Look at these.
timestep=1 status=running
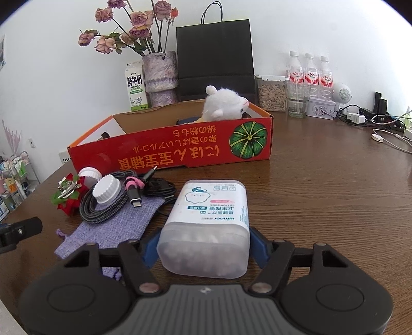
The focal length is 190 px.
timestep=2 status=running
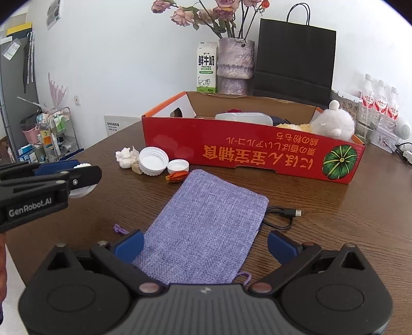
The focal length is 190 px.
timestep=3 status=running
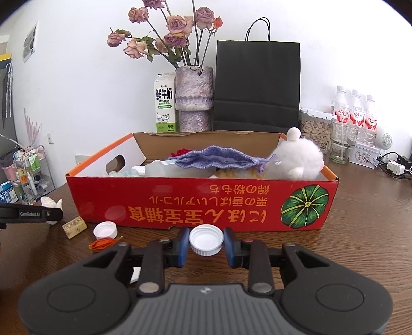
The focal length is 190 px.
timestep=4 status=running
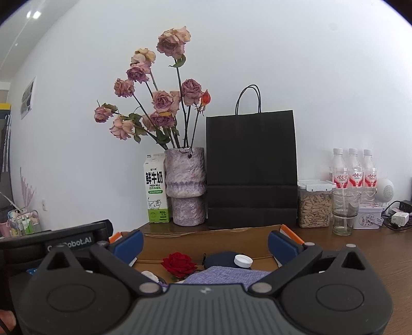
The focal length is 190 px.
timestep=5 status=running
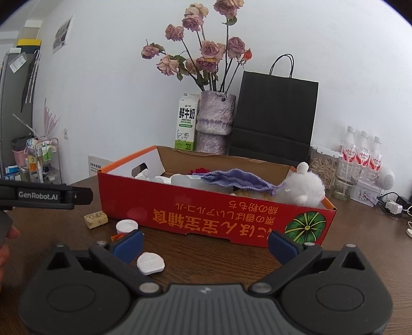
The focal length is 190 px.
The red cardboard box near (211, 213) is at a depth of 22.8 cm.
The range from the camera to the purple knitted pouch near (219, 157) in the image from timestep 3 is 18.8 cm.
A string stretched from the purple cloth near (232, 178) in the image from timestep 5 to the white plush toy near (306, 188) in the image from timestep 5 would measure 9.1 cm.
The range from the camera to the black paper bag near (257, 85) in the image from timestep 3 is 48.1 cm.
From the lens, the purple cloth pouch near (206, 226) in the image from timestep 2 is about 17.1 cm away.
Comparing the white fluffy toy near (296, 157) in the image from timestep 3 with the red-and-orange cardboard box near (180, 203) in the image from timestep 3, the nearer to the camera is the white fluffy toy.
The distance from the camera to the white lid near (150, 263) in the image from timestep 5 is 17.8 cm.
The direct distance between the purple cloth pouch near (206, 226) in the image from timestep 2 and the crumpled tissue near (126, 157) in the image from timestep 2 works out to 17.1 cm.
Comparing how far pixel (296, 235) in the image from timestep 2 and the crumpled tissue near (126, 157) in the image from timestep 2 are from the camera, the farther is the crumpled tissue near (126, 157) in the image from timestep 2.
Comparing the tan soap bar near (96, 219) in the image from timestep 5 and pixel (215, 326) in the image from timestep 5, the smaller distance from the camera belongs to pixel (215, 326) in the image from timestep 5.
